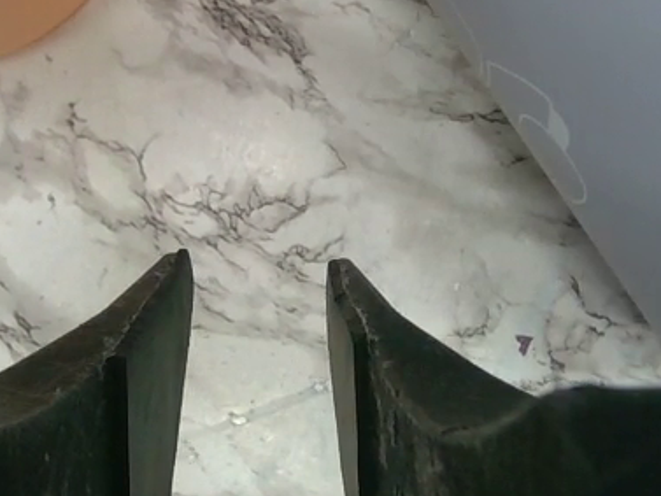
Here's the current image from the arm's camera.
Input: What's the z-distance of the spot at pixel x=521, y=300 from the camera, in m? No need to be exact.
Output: 0.33 m.
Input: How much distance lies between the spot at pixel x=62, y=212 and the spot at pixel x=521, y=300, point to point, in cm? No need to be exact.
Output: 24 cm.
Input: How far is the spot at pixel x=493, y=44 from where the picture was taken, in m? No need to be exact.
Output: 0.20 m.
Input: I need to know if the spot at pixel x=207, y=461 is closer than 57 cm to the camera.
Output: Yes.
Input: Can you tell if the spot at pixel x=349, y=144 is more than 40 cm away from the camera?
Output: No.
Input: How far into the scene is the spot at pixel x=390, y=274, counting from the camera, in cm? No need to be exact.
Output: 34 cm.
